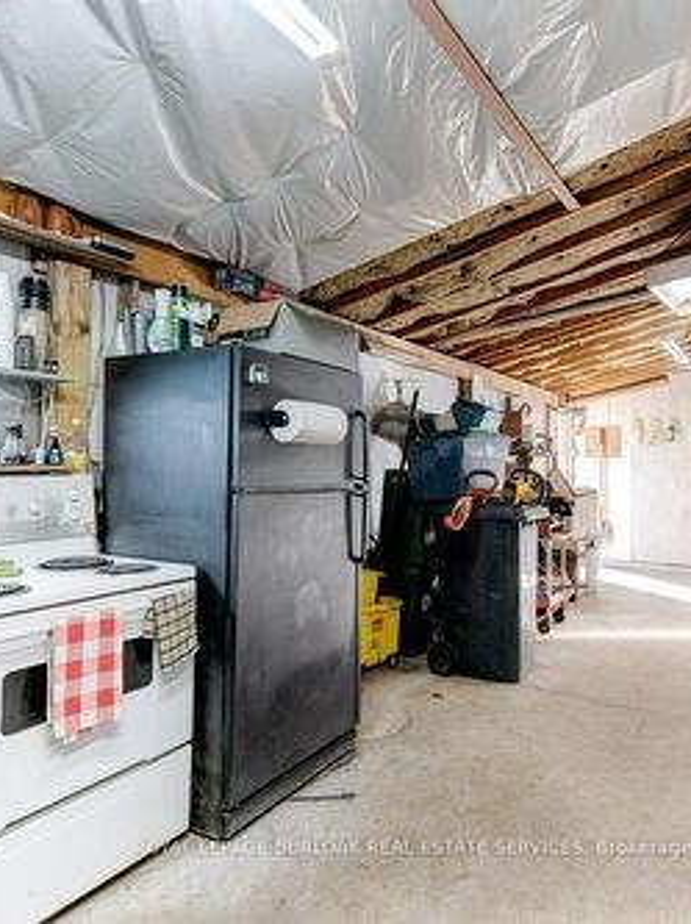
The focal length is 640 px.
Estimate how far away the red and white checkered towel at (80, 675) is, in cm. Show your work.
Endpoints: (81, 612), (81, 737)
True size ≈ 37.4 cm
Size in pixels = 737 - 612 = 125 px
Depth = focal length · true size / size in pixels = 640 · 37.4 / 125 = 191.5 cm
